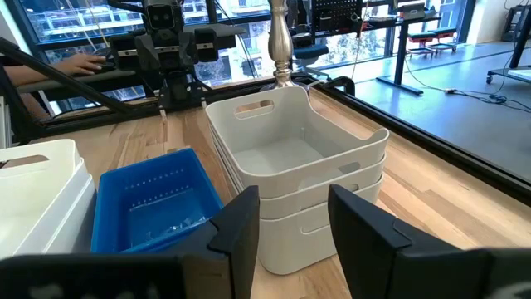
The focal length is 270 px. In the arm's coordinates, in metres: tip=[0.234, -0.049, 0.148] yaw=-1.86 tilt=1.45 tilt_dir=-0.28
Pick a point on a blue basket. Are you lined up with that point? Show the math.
Blue basket: pixel (158, 195)
Spot straight below the gripper: below the image
Gap right in the image ≈ -0.185 m
Gap up in the image ≈ 0.225 m
Image right, in the arm's axes = (cos(yaw), sin(yaw)) = (cos(-1.86), sin(-1.86)) = (-0.285, -0.958)
Image up, in the arm's axes = (-sin(yaw), cos(yaw)) = (0.958, -0.285)
Move = gap right × image right + gap up × image up = -0.185 × (-0.285, -0.958) + 0.225 × (0.958, -0.285) = (0.268, 0.113) m
Goal = tip + move = (0.234, -0.049) + (0.268, 0.113) = (0.502, 0.064) m
Distance to move = √(0.268² + 0.113²) = 0.291 m
Lined up (within 0.02 m)? 0.291 ≥ 0.02, so no
